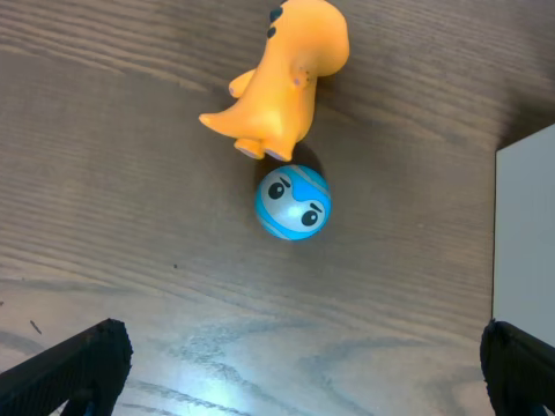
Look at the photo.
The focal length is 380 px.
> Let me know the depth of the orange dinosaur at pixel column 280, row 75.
27.8 centimetres.
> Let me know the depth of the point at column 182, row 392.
30.4 centimetres.
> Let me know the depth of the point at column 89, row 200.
32.3 centimetres.
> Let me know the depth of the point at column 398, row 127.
33.9 centimetres.
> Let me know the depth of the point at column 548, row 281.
24.9 centimetres.
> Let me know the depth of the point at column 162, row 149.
33.1 centimetres.
